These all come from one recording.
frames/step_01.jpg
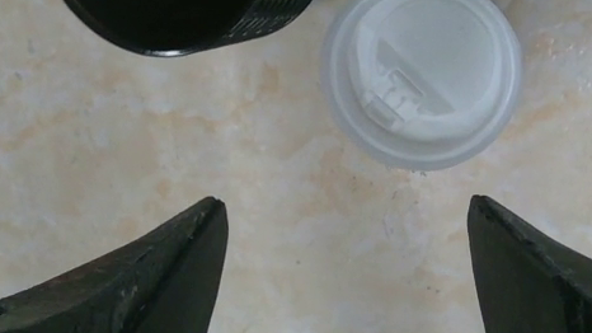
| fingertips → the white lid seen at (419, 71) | 12.9 centimetres |
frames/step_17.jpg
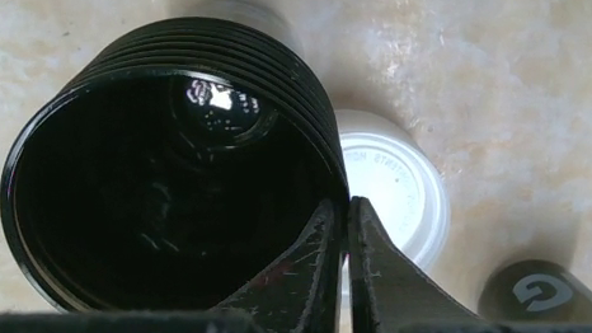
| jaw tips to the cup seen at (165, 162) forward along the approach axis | 3.8 centimetres |
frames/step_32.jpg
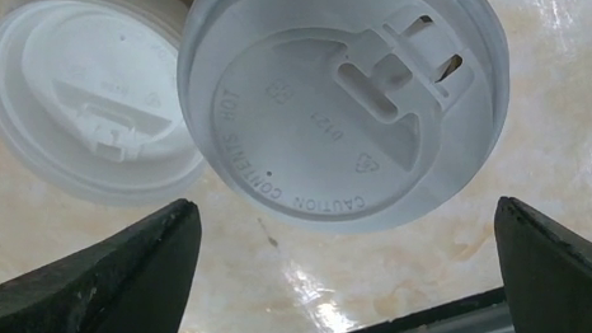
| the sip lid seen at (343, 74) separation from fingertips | 3.8 centimetres |
